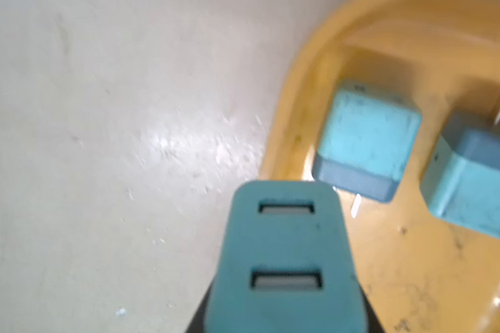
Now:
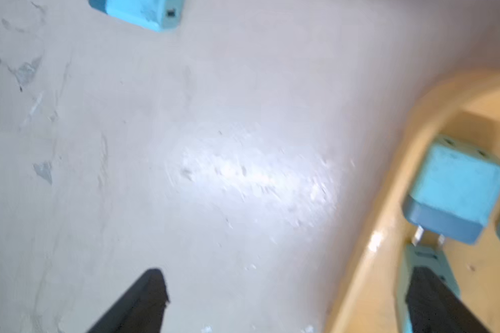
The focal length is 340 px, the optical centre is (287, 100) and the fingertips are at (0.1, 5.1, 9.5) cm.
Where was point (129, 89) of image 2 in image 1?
out of view
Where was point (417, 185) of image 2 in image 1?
[323, 139]
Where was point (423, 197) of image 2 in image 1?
[329, 152]
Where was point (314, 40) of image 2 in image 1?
out of view
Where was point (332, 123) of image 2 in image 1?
[231, 74]
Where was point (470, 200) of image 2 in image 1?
[380, 152]
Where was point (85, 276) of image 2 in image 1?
out of view
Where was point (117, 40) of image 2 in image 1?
out of view
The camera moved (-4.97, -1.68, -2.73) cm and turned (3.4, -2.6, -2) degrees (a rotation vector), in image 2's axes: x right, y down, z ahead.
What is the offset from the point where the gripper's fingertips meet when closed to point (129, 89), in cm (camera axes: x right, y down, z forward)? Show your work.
In image 1: out of view, so can't triangulate
Depth ~ 23.2 cm
Right of the camera = (x - centre x) * depth / focal length = (129 - 287) * 23.2 / 340 = -10.8 cm
Down from the camera = (y - centre y) * depth / focal length = (89 - 100) * 23.2 / 340 = -0.8 cm
Offset = (right, down, depth) - fingertips = (-10.8, -0.8, 23.2) - (0.1, 5.1, 9.5) = (-10.9, -5.9, 13.7) cm
If I closed now, would that point be between the fingertips? no
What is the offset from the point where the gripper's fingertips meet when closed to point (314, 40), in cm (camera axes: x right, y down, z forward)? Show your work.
In image 1: out of view, so can't triangulate
Depth ~ 20.4 cm
Right of the camera ~ 1.6 cm
Down from the camera ~ -3.3 cm
Offset = (right, down, depth) - fingertips = (1.6, -3.3, 20.4) - (0.1, 5.1, 9.5) = (1.5, -8.4, 10.9) cm
If I closed now, would that point be between the fingertips? no
